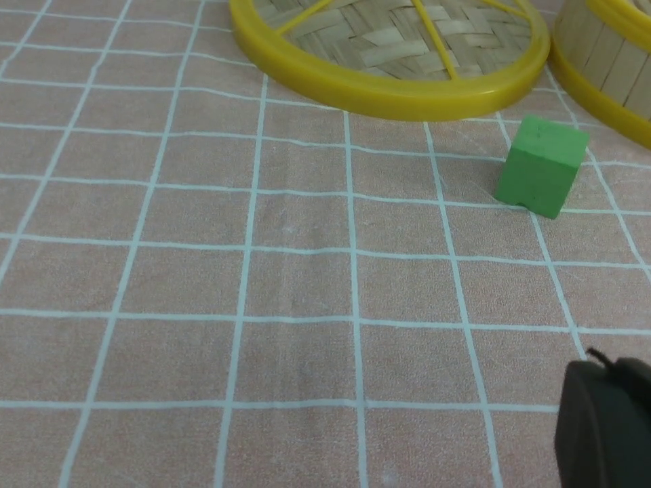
What's the range from the camera to the lid at <397, 95>, in m? No need to be exact. Number only.
0.35
How far does the surface at <492, 366> lie from the point of view of this shot, in m? No need to be exact. Number only.
0.25
Give the depth of the surface at <420, 339> relative to the camera. Measure in m. No need to be exact. Number only.
0.25
